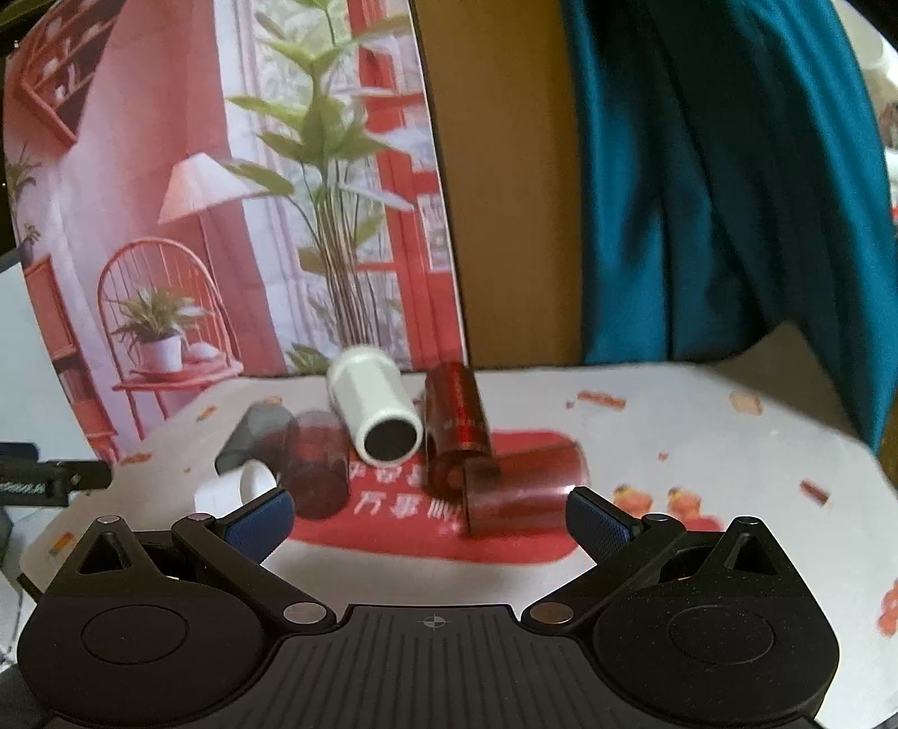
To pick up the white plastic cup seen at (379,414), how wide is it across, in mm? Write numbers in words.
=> sixty-nine millimetres
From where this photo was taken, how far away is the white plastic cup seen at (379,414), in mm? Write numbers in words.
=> three hundred eighty-two millimetres
